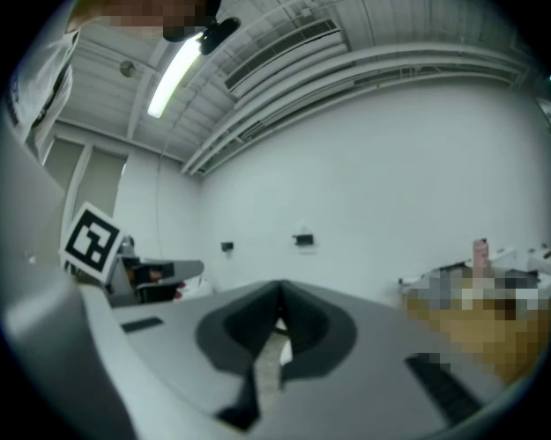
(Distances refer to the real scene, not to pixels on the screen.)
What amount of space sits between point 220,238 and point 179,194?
1387 millimetres

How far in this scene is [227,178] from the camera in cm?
214.0

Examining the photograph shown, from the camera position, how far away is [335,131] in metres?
1.15

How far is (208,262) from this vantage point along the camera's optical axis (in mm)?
2164

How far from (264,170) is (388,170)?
1.37 metres

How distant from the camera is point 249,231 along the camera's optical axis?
5.441ft

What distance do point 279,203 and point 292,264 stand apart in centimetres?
65.3

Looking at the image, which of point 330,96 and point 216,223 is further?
point 216,223

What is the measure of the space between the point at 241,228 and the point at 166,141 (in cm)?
228.3

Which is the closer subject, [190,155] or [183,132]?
[183,132]

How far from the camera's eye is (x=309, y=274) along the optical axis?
1.15 meters

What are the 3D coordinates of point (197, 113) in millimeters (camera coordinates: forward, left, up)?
(1547, 1228, 1656)

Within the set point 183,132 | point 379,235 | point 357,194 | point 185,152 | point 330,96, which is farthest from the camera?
point 185,152

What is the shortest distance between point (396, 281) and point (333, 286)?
0.51 metres

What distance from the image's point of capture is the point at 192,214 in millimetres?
2510

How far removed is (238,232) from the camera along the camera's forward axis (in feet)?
5.82

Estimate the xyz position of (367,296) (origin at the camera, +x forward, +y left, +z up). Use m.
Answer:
(0.843, -0.724, -0.616)

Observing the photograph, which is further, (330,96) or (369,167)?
(330,96)

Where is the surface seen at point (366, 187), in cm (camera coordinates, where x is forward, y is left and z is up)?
(95.2, -75.8, 26.6)

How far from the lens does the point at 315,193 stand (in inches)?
47.87

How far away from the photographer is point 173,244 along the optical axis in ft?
6.83

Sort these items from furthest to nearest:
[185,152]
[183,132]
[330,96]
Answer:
[185,152] > [183,132] > [330,96]

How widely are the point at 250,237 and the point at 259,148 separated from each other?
126.7 cm
